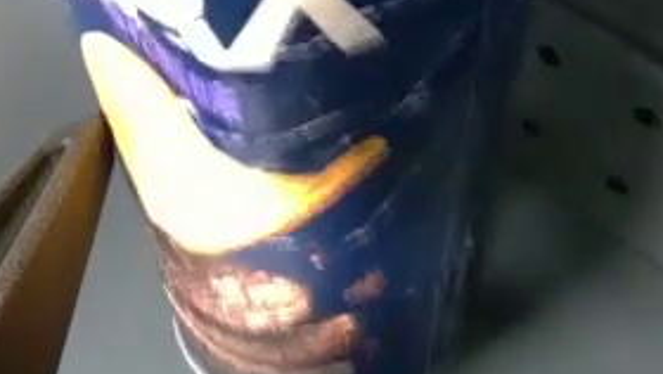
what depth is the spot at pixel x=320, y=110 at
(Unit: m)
0.09m
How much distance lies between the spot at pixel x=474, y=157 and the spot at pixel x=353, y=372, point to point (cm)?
6cm
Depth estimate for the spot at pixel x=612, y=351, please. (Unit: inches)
7in
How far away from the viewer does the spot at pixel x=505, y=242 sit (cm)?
20cm
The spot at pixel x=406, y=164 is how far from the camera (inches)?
4in
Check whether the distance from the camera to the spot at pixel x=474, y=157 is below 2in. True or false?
False
